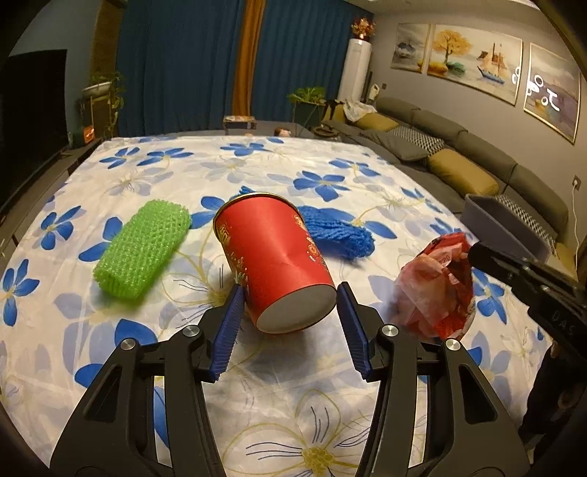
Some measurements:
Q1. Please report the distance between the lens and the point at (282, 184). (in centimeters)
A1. 33.1 centimeters

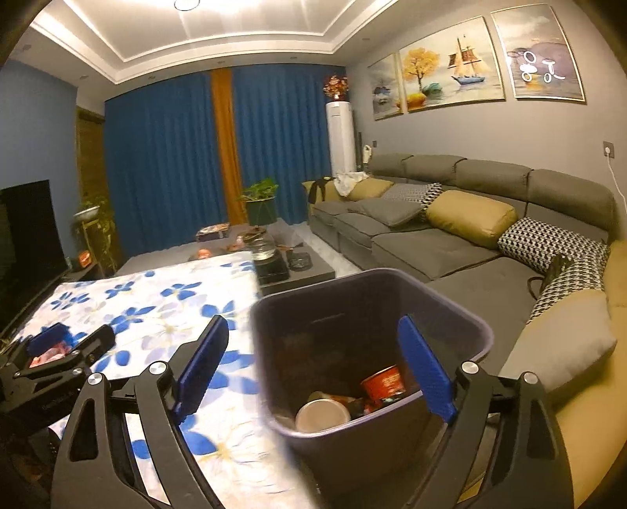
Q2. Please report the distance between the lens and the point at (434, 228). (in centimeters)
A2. 157.6 centimeters

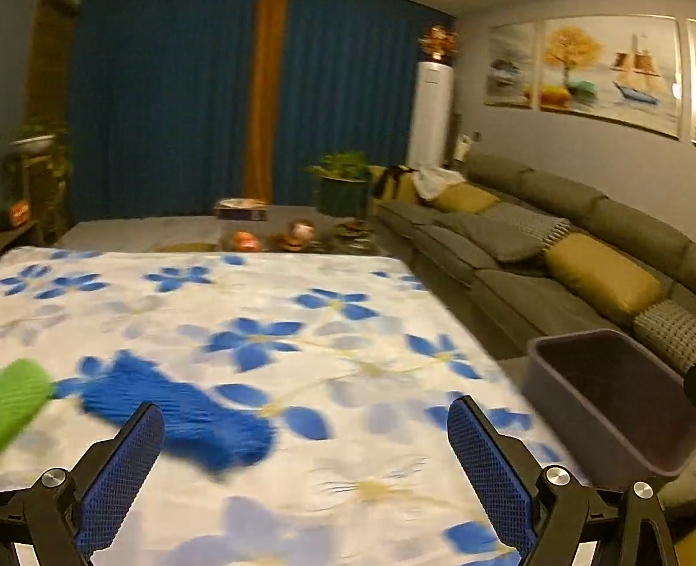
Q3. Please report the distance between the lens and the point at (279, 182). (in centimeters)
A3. 316.5 centimeters

